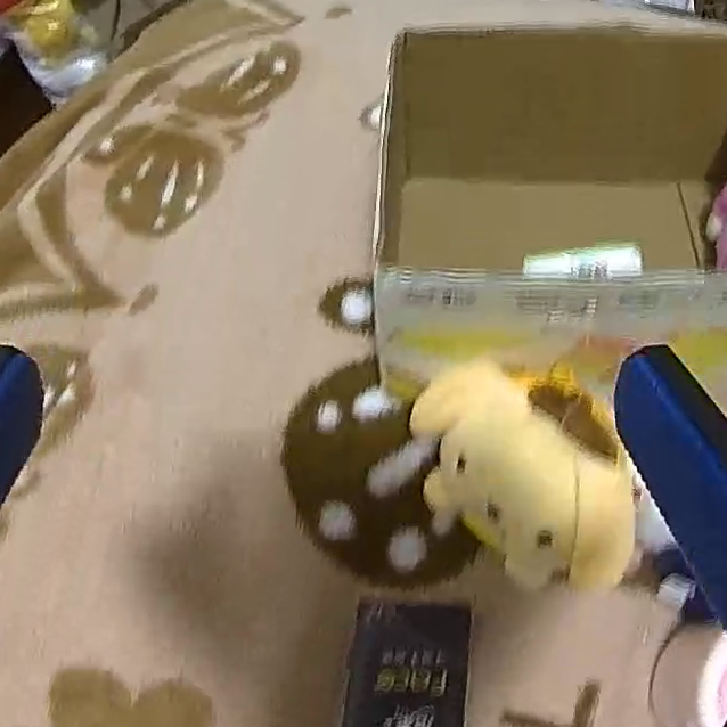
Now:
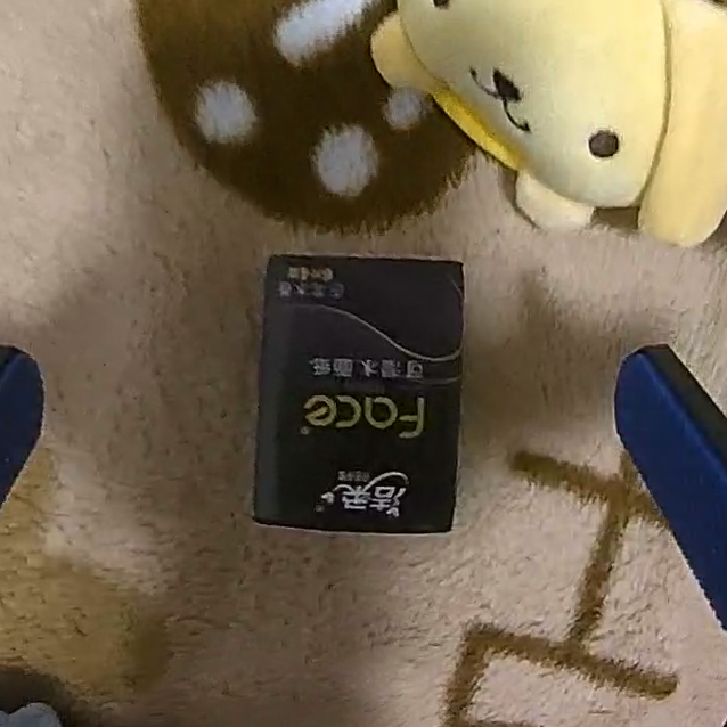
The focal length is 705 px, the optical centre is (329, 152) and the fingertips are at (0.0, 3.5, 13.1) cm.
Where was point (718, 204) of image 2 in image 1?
[613, 569]
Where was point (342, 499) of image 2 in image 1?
[394, 725]
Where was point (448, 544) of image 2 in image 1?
out of view
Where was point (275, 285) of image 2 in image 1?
[361, 617]
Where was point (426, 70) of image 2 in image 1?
[453, 502]
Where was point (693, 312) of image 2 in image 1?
[619, 629]
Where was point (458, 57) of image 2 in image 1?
[470, 496]
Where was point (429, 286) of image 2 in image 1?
[452, 619]
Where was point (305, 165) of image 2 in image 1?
[382, 551]
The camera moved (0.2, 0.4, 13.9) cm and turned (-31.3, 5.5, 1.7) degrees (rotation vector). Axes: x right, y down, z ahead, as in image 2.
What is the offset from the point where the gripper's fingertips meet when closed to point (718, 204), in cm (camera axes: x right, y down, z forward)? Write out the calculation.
Match in image 1: (613, 569)
Lens distortion: too large to triangulate
Depth by eye ≈ 13.6 cm
Right of the camera ≈ 8.4 cm
Down from the camera ≈ 1.1 cm
Offset = (right, down, depth) - fingertips = (8.4, 1.1, 13.6) - (0.0, 3.5, 13.1) = (8.4, -2.4, 0.5) cm
Would closing now pinch that exact spot? no
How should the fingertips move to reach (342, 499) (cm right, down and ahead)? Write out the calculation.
Match in image 1: (394, 725)
Lens distortion: too large to triangulate
Depth by eye ≈ 14.1 cm
Right of the camera ≈ 0.3 cm
Down from the camera ≈ 7.6 cm
Offset = (right, down, depth) - fingertips = (0.3, 7.6, 14.1) - (0.0, 3.5, 13.1) = (0.3, 4.1, 1.0) cm
Would closing now pinch that exact spot? no
